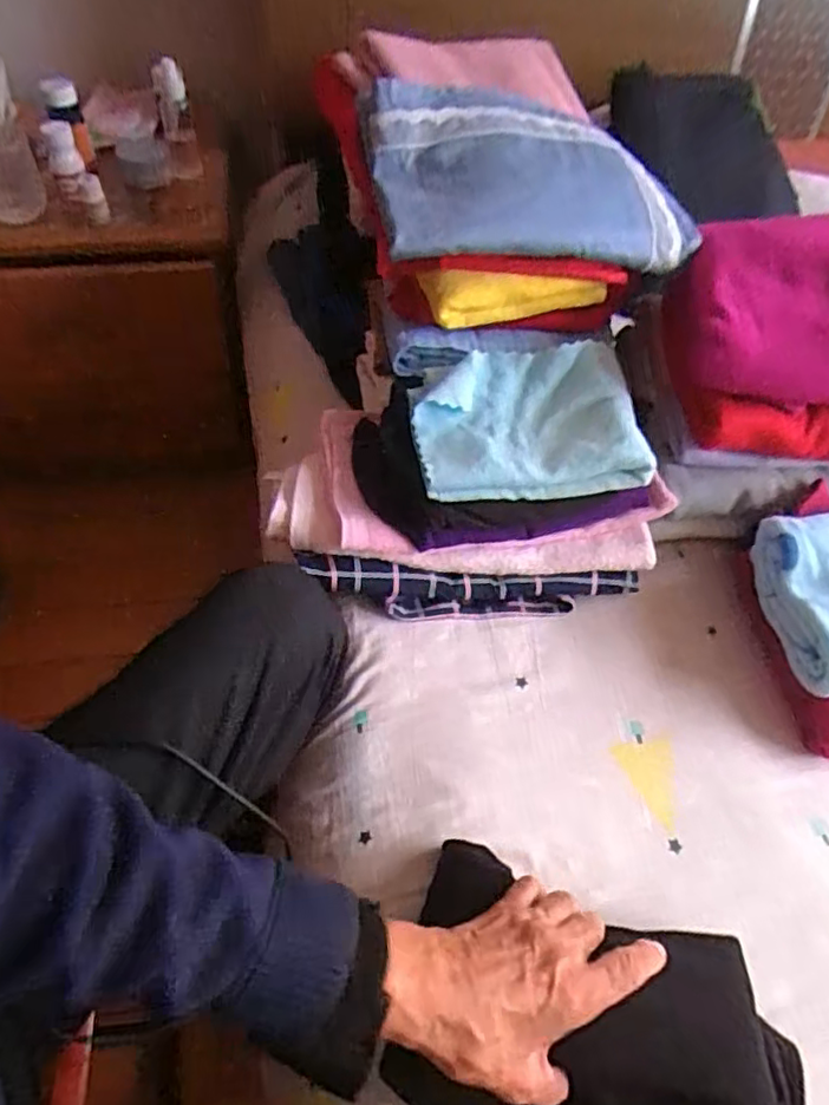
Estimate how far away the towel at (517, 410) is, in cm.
65.2
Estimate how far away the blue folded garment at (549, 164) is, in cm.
66.8
